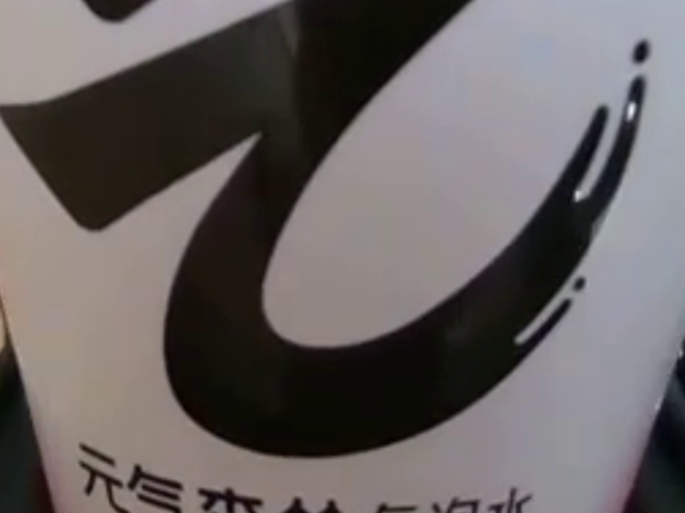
The camera depth at the spot at pixel (137, 290) is 2.5 inches.
The camera's distance to the spot at pixel (328, 402) comes out to 2.5 inches.
The depth of the spot at pixel (372, 309) is 2.4 inches.
Straight-line distance, the spot at pixel (590, 197) to the spot at pixel (328, 402): 0.9 inches.
From where the picture was taken, the spot at pixel (405, 473) is about 2.7 inches away.
The distance from the camera to the spot at pixel (590, 197) is 2.4 inches.
From the spot at pixel (137, 290) to the spot at pixel (372, 309) it is 0.7 inches.
